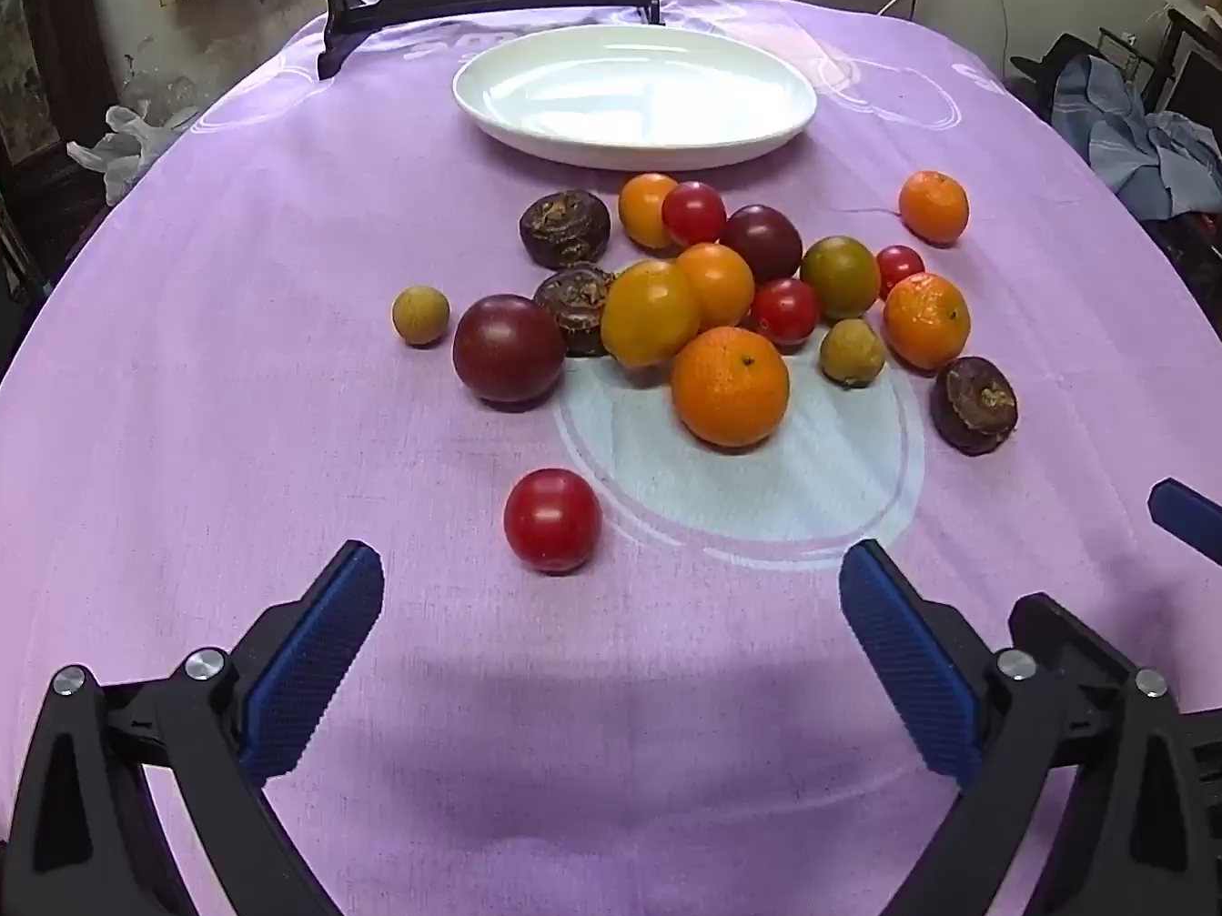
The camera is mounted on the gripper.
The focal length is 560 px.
Right or left? Which way must the orange at (x=928, y=324) be moved for it to appear horizontally centred in the photo?
left
With the orange at (x=928, y=324) as reference, answer right or left: where is the small yellow fruit at (x=423, y=312) in the image?
left
To end up at the orange at (x=928, y=324), should the white plate at (x=605, y=98) be nudged left or right?
right
Answer farther or closer: relative to the camera, which way must the orange at (x=928, y=324) move to reach the white plate at (x=605, y=98)?
farther
